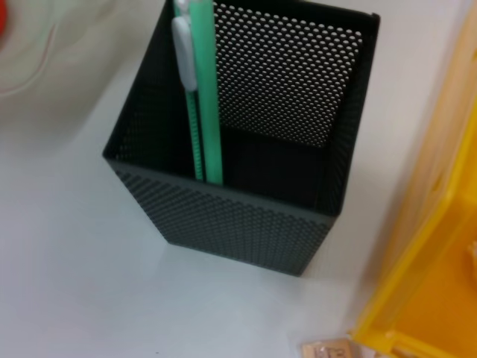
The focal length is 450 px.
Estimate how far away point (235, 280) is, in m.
0.23
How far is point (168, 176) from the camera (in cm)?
13.2
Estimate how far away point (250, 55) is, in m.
0.18
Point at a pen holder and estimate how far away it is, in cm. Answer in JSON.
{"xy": [224, 216], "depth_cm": 15.7}
